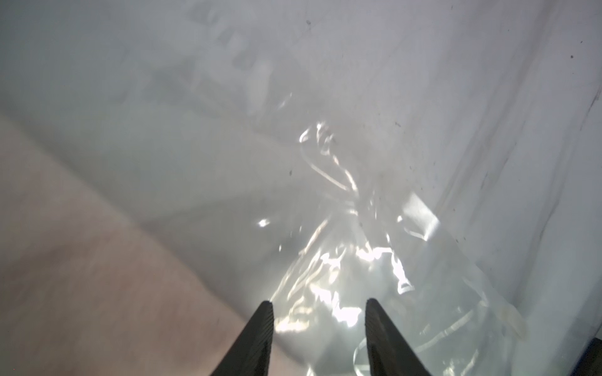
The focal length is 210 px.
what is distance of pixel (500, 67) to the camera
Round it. Pixel (500, 67) appears at a camera distance of 17 cm.
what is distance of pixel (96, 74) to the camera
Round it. Pixel (96, 74) appears at a camera distance of 8 cm.
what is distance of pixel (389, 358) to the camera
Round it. Pixel (389, 358) appears at a camera distance of 6 cm.
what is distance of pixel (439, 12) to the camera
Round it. Pixel (439, 12) appears at a camera distance of 15 cm.
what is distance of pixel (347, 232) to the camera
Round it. Pixel (347, 232) appears at a camera distance of 13 cm.
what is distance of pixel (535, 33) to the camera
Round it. Pixel (535, 33) appears at a camera distance of 19 cm.
